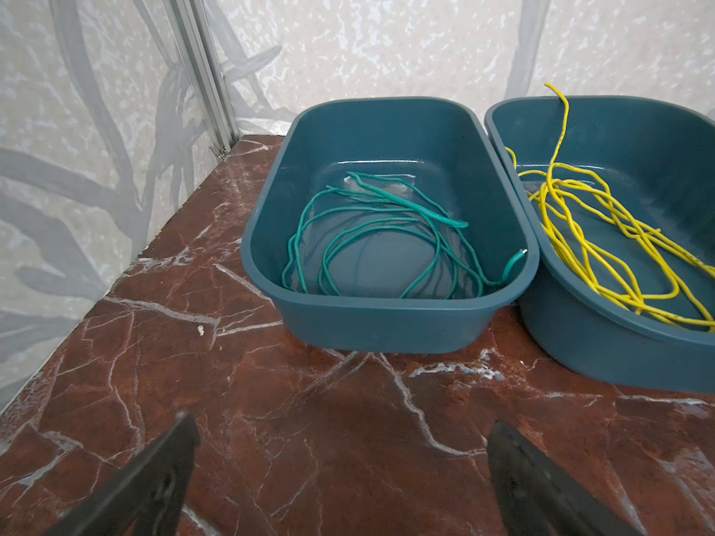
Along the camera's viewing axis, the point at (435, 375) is 18.8 centimeters out.
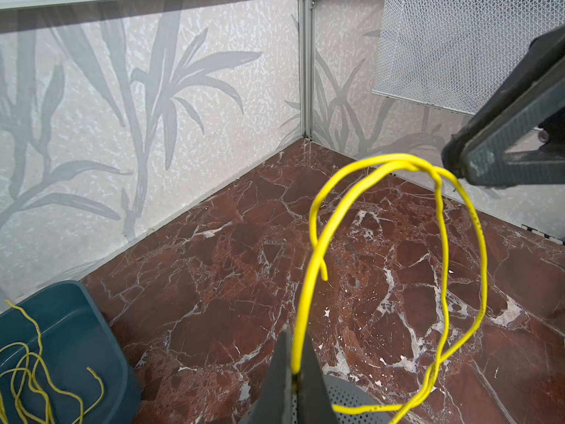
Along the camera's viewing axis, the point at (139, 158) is 50.7 centimeters out.
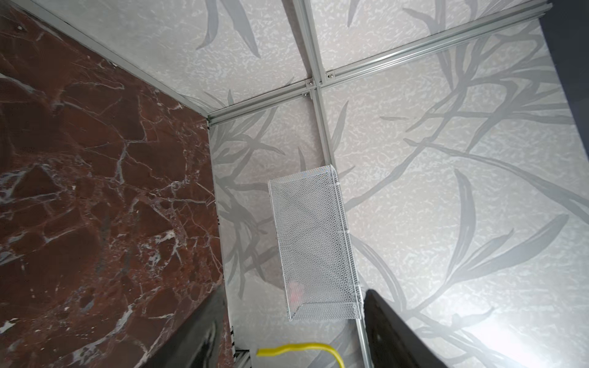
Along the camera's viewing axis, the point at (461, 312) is 51.7 centimeters out.
